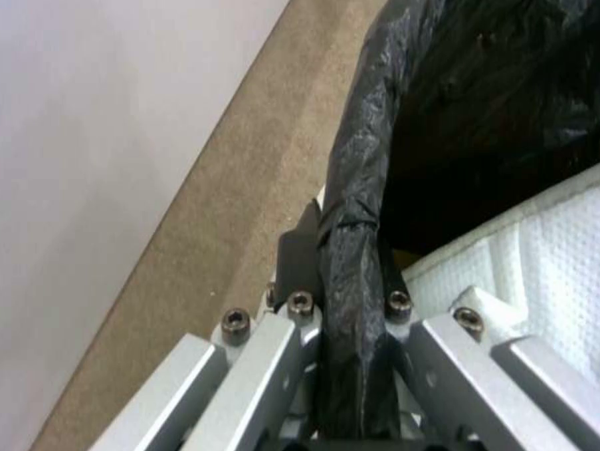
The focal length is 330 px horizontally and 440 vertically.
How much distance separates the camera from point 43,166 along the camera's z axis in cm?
30.1

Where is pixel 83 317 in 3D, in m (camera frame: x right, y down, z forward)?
(-0.282, 0.090, 0.420)

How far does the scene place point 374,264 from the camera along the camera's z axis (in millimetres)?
97

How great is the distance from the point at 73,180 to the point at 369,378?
0.366m

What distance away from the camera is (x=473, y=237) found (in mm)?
185

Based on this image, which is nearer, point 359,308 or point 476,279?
point 359,308

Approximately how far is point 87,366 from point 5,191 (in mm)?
240

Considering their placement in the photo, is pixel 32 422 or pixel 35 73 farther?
pixel 32 422

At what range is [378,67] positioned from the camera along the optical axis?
115 mm

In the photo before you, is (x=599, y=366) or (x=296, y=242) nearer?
(x=296, y=242)

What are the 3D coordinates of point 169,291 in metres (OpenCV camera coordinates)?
(-0.200, 0.076, 0.500)

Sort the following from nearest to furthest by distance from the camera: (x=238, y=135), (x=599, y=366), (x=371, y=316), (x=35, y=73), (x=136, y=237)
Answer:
1. (x=371, y=316)
2. (x=599, y=366)
3. (x=35, y=73)
4. (x=136, y=237)
5. (x=238, y=135)

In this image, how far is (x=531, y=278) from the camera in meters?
0.166

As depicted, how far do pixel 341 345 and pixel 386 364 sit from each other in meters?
0.013

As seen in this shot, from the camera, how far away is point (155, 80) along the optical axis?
0.422 metres

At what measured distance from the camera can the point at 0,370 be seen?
0.325 meters

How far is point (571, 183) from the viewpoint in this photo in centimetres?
17.1

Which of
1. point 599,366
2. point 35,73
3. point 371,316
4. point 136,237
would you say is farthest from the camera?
point 136,237

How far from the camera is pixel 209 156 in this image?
2.014ft

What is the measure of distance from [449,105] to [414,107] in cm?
2.1

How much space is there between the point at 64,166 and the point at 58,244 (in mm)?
68

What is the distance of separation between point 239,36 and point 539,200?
1.878 feet

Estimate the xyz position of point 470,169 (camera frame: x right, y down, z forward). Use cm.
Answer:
(10.5, -2.6, 20.0)
